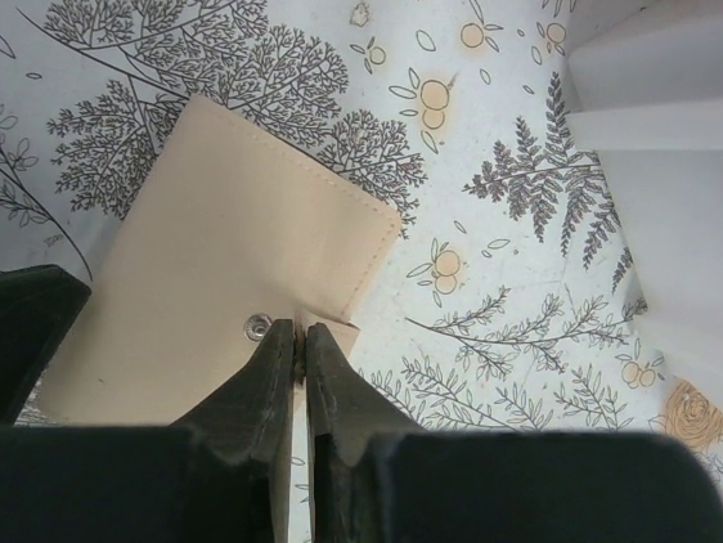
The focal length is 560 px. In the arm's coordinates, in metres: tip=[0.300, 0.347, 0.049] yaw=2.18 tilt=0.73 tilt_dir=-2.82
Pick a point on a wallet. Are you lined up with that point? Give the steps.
Wallet: at (255, 241)
Going straight down, the gripper lands at: (284, 316)
Error right in the image ≈ -0.007 m
Error up in the image ≈ 0.023 m
Image right, in the arm's axes = (cos(yaw), sin(yaw)) = (cos(2.18), sin(2.18)) = (-0.572, 0.820)
Image up, in the arm's axes = (-sin(yaw), cos(yaw)) = (-0.820, -0.572)
Move = error right × image right + error up × image up = -0.007 × (-0.572, 0.820) + 0.023 × (-0.820, -0.572) = (-0.015, -0.019) m
New position = tip + move = (0.300, 0.347) + (-0.015, -0.019) = (0.285, 0.328) m
Length of the move = √((-0.015)² + (-0.019)²) = 0.024 m
Lined up (within 0.02 m)? 0.024 ≥ 0.02, so no
